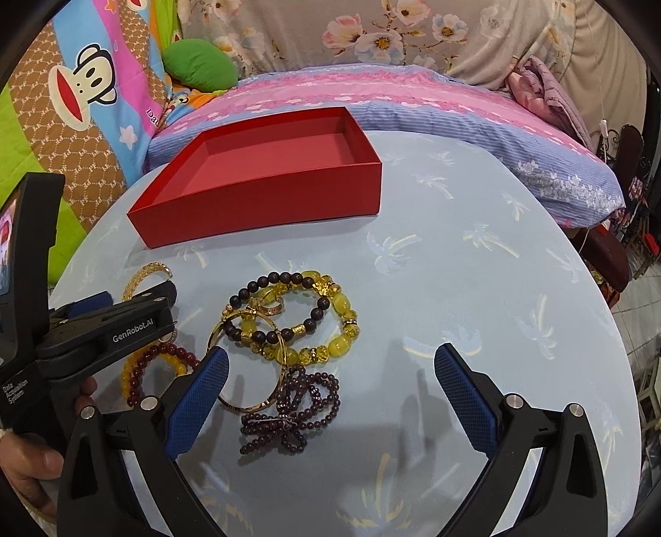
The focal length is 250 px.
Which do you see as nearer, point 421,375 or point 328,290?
point 421,375

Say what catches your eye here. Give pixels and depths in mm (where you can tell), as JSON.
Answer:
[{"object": "table", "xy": [496, 288], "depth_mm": 161}, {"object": "purple bead strand", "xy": [289, 413]}]

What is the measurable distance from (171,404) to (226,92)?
1040 millimetres

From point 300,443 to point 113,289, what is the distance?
0.231 m

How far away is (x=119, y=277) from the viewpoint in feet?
0.652

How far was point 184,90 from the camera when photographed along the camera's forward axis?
59.5 cm

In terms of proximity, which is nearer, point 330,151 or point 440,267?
point 440,267

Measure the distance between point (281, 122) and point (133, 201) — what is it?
0.272 m

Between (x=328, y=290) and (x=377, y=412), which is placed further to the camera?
(x=328, y=290)

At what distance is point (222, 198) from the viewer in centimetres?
18.8

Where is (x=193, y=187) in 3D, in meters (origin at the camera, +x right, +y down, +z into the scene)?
(-0.186, -0.122, 0.293)

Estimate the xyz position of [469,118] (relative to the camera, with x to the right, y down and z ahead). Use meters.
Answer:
(0.266, -0.309, 0.372)

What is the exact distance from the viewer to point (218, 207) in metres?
0.194

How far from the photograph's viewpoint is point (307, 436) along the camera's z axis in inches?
4.47

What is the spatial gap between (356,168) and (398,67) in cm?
106.4

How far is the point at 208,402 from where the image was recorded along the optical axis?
8.7 cm

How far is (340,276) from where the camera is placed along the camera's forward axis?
17.9 centimetres

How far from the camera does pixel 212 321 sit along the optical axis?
0.529 ft
